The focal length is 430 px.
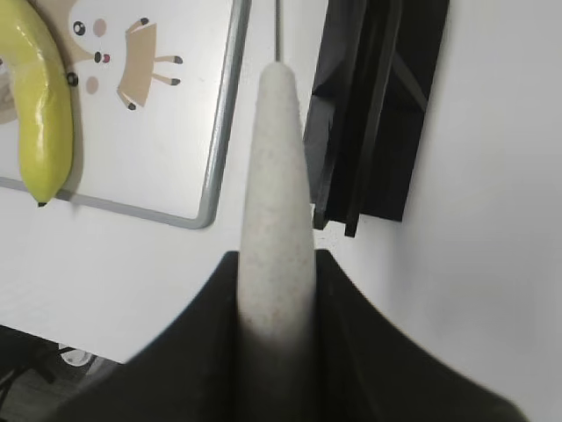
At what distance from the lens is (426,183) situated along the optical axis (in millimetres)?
295

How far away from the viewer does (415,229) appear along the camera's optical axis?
0.980 feet

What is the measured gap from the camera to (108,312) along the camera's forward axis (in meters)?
0.348

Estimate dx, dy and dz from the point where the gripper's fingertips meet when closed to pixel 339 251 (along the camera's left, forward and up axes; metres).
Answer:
(-0.042, 0.189, -0.015)

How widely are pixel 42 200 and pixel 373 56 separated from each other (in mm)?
263

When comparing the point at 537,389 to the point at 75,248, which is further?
the point at 75,248

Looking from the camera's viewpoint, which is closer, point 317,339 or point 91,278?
point 317,339

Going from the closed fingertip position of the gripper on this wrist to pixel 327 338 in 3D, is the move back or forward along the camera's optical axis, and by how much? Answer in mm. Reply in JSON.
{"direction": "back", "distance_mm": 36}

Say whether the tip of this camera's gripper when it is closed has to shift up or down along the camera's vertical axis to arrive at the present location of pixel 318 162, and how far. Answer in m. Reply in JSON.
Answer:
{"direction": "up", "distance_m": 0.049}

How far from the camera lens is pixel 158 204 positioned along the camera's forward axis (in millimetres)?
328

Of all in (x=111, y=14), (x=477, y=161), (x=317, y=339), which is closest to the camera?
(x=317, y=339)

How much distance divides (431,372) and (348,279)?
3.5cm

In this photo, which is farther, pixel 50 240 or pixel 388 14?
pixel 50 240

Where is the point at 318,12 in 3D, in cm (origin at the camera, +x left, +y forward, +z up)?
(-2.5, 30.0, 12.6)

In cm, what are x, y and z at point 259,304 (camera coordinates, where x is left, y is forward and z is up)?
(0.5, 8.8, -2.2)

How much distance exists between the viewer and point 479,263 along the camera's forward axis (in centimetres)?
29.2

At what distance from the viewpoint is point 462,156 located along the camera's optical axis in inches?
11.39

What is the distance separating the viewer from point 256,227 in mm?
96

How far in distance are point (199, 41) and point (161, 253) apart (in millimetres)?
161

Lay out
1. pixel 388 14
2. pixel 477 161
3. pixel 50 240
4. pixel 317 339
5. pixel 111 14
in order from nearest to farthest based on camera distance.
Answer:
pixel 317 339 < pixel 388 14 < pixel 477 161 < pixel 111 14 < pixel 50 240

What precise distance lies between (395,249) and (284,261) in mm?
226

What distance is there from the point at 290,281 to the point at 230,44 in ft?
0.834

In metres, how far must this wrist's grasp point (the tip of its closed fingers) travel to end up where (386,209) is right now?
0.192

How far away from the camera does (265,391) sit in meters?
0.082

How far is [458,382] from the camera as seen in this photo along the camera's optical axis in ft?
0.206

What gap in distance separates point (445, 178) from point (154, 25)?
0.234 m

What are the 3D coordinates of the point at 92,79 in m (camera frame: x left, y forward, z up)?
(0.144, 0.330, 0.088)
